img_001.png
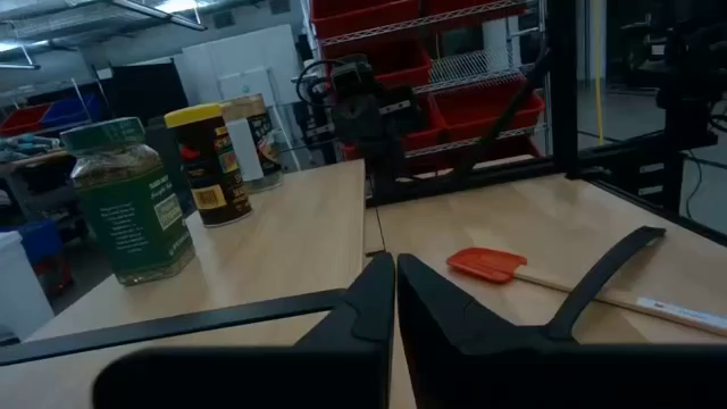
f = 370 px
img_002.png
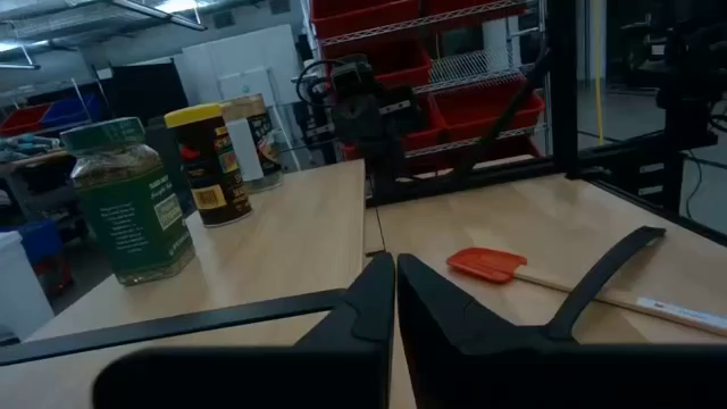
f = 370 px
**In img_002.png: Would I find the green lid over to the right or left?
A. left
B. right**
A

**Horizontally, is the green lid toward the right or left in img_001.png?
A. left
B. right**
A

